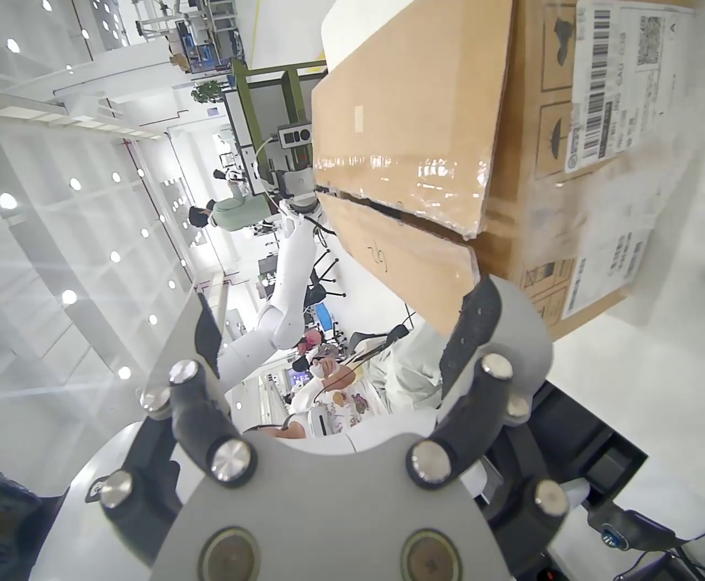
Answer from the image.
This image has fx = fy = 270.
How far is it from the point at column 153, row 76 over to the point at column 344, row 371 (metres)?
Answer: ~6.86 metres
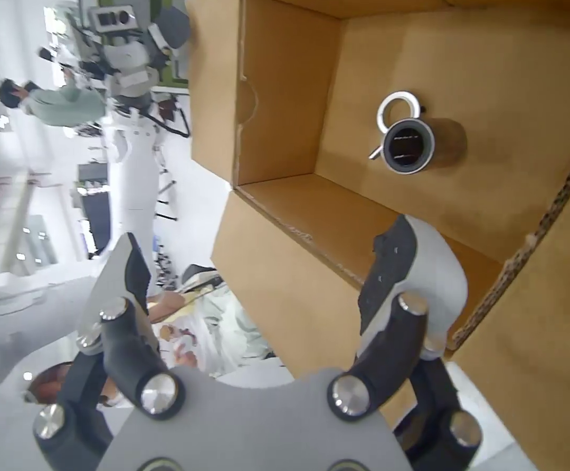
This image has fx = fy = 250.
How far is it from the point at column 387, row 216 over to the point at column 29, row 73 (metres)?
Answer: ~6.83 metres
